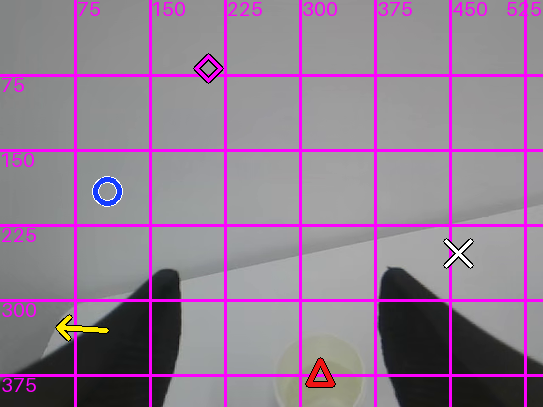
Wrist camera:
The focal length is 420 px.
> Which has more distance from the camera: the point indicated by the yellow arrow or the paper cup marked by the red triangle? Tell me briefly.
My answer is the point indicated by the yellow arrow.
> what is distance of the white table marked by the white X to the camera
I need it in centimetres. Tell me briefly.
50.6 cm from the camera.
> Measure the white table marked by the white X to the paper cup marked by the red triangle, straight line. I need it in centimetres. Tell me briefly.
Straight line: 25.9 cm.
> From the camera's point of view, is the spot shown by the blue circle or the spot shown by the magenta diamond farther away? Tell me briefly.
The spot shown by the blue circle is further.
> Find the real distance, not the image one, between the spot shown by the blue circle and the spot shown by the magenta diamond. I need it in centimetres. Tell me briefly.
Best guess: 19.5 cm.
